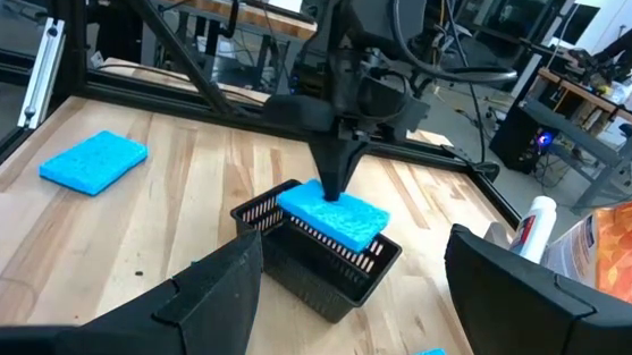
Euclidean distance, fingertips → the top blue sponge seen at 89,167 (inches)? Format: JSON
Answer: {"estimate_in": 16.1}
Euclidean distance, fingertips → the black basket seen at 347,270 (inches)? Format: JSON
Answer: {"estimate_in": 12.6}
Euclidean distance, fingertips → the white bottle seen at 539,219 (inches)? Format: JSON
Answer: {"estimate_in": 15.8}
